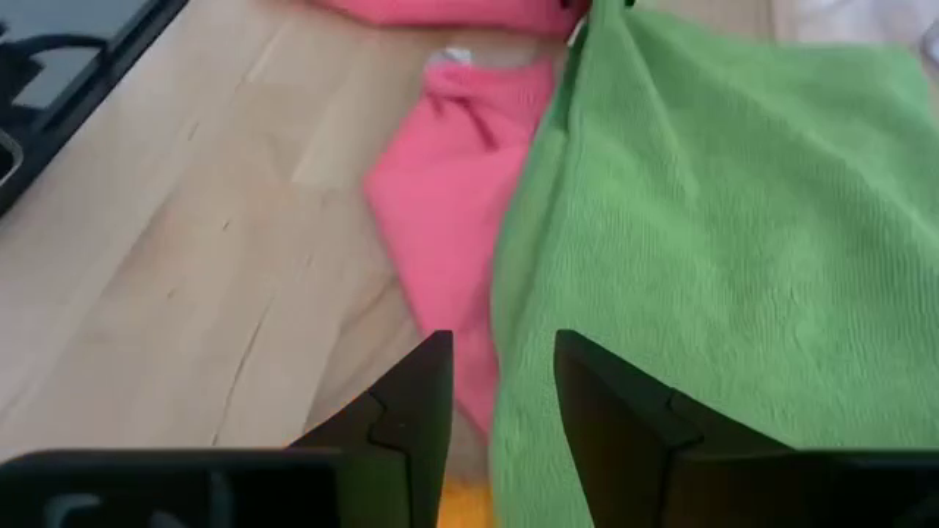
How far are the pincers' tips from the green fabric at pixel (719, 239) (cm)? about 12.8 centimetres
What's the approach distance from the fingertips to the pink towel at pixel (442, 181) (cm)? about 10.2 centimetres
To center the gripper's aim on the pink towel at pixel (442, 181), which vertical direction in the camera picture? up
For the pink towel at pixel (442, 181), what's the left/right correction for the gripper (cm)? left by 2.0 centimetres
